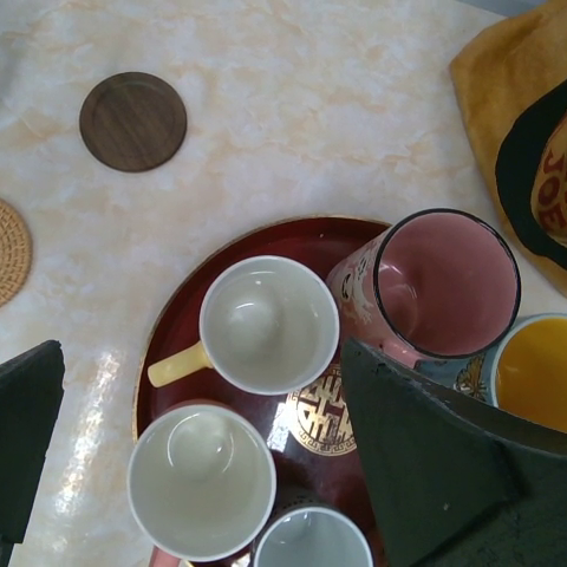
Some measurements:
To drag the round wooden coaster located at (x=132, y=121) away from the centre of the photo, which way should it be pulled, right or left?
Left
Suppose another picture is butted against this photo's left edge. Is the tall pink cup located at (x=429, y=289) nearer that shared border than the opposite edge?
No
